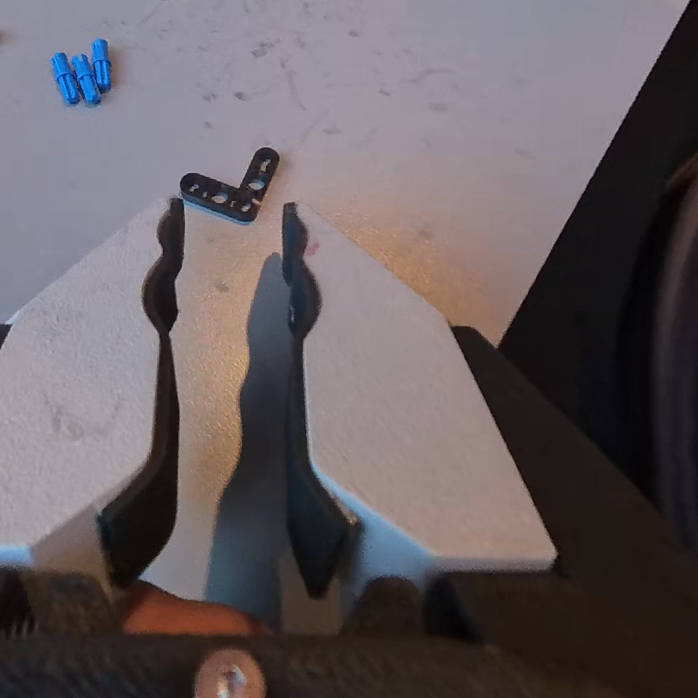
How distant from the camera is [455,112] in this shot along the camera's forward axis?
190mm

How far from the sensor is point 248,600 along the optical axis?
0.468ft

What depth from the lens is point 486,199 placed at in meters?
0.184

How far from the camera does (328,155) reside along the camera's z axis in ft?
0.581

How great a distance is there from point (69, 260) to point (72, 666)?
0.407ft

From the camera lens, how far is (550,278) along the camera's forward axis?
0.861ft

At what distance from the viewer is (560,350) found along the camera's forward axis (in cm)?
26.4

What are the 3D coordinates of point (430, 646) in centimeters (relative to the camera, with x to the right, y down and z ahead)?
(0.6, 2.5, 5.9)

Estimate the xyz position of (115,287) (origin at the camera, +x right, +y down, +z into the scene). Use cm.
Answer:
(-4.0, -1.1, 9.6)

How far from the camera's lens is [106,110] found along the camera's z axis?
0.543 feet

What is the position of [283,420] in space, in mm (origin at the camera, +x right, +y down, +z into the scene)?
(-18, 16, 155)

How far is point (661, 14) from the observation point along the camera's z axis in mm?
218

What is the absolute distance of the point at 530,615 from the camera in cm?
6.7
